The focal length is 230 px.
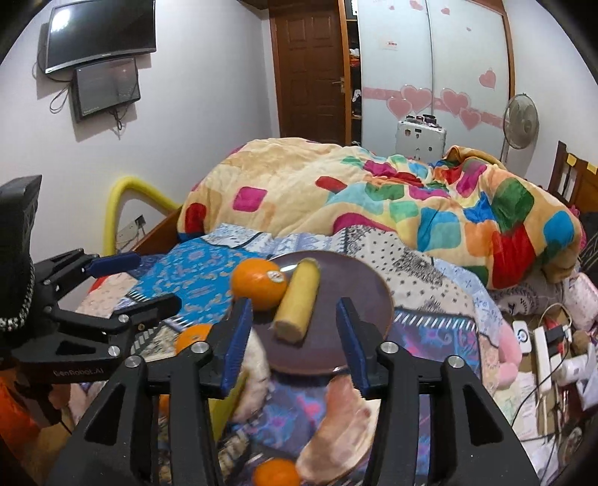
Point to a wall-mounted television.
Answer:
[100, 34]

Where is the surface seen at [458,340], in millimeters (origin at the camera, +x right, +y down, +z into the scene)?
(199, 110, 209)

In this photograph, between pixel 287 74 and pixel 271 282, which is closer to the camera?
pixel 271 282

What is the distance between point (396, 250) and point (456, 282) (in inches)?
6.81

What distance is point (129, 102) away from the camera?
2.684ft

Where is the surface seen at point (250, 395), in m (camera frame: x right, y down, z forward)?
(-0.036, 0.127, 0.167)

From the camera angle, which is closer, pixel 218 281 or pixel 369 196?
pixel 218 281

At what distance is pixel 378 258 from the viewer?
1.306ft

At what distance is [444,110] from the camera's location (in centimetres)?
133.5

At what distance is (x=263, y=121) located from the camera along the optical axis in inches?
93.91

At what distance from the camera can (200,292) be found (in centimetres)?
31.9

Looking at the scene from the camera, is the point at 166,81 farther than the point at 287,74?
No

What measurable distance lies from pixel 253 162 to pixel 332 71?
2.097 m

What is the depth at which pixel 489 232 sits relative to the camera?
0.411m

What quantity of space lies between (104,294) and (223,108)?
5.999 ft

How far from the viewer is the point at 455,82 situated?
1142 mm

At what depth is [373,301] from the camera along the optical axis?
26.5 centimetres

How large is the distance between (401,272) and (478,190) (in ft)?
1.803
